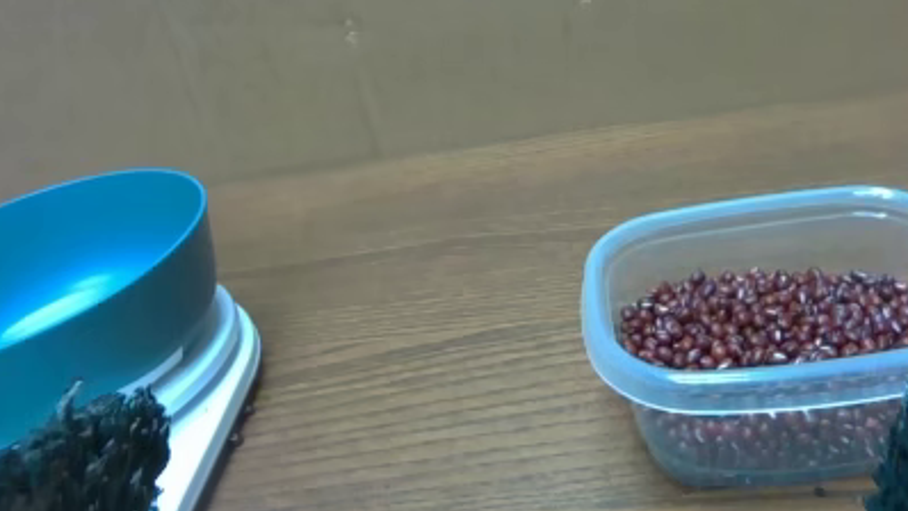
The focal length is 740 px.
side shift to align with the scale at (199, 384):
left: 0.159 meters
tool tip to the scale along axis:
0.203 meters
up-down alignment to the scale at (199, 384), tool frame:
down: 0.171 meters
